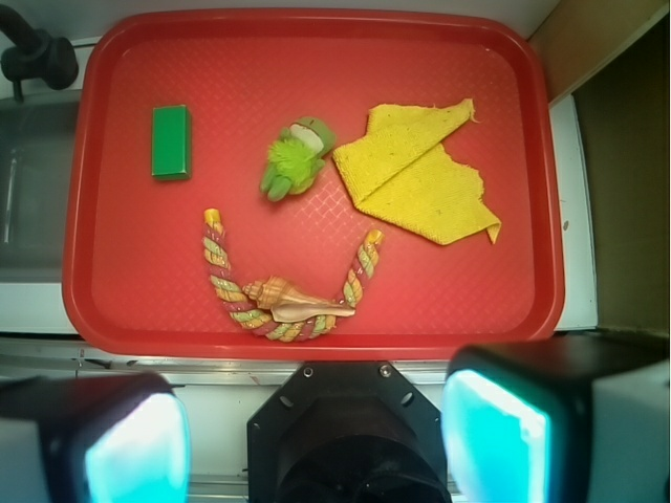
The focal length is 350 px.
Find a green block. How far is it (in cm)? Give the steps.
Location: (170, 140)
Edges: (171, 106), (171, 179)
Size in the image = 179 − 106 = 73 px
Actual size ≈ 6.4 cm
Depth = focal length × actual size ÷ size in the image = 350 × 6.4 ÷ 73 = 30.7 cm
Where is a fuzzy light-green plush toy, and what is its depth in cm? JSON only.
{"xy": [297, 159], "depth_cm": 27.3}
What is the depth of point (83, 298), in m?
0.28
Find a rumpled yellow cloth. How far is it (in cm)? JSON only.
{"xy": [425, 178], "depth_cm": 30.1}
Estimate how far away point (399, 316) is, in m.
0.29
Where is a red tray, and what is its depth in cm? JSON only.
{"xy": [316, 340], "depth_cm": 28.0}
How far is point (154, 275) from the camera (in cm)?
29.2
